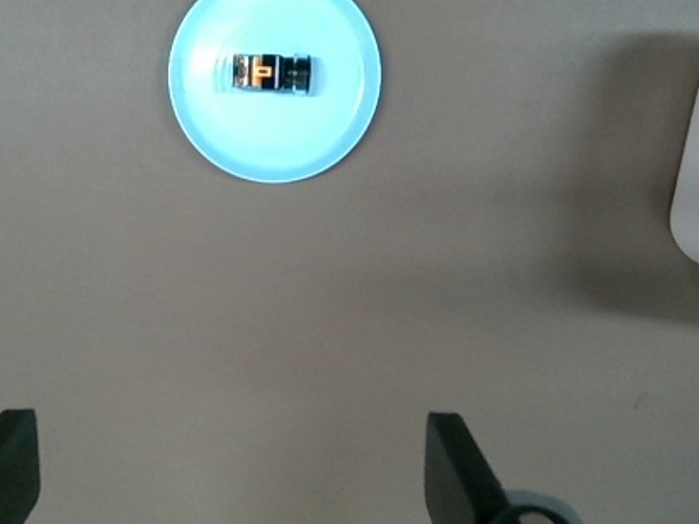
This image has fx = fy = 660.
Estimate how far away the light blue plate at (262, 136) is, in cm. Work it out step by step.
Physical span ~ 18.5 cm
Edge pixels: (169, 75), (380, 75)
Span in the image = 380 - 169 = 211 px
Depth = focal length * physical span / span in the image = 660 * 18.5 / 211 = 57.9 cm
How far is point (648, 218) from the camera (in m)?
0.595
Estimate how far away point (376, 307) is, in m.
0.618
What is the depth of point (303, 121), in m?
0.588
